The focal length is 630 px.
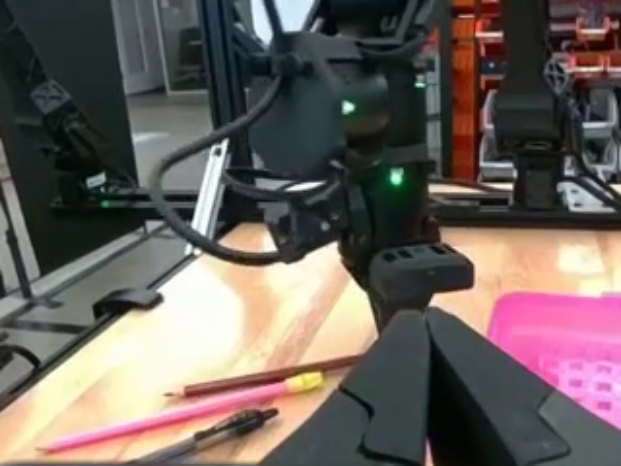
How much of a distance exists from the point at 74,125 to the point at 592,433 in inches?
33.34

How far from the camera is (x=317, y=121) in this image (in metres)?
0.335

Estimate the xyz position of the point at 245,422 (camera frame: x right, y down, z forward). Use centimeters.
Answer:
(-3.9, 11.6, 39.1)

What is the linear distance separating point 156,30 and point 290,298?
14.208ft

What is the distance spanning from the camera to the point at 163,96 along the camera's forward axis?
15.039ft

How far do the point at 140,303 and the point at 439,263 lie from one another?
0.318 m

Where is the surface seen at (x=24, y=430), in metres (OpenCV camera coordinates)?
(-0.183, 0.127, 0.419)

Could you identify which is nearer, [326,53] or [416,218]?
[326,53]

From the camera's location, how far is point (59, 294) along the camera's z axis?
101.77 inches

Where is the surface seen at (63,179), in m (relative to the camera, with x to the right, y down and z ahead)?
(-0.321, -0.070, 0.846)

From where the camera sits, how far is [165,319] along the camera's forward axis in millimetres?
552

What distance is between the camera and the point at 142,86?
4583 mm

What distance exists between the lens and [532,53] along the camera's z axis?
600 millimetres

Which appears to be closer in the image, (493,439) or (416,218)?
(493,439)

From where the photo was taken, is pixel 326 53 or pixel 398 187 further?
pixel 398 187

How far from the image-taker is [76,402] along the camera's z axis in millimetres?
442

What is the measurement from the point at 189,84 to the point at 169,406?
439.9cm

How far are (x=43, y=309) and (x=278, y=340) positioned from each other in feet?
7.224

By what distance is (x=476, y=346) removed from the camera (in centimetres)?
8.7

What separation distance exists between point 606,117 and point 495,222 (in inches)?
59.82

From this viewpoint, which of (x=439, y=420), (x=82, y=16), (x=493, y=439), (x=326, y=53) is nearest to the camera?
(x=493, y=439)

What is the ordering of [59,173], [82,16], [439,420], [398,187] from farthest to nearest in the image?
[82,16] > [59,173] > [398,187] > [439,420]

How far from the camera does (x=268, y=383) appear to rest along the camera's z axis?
1.448 ft
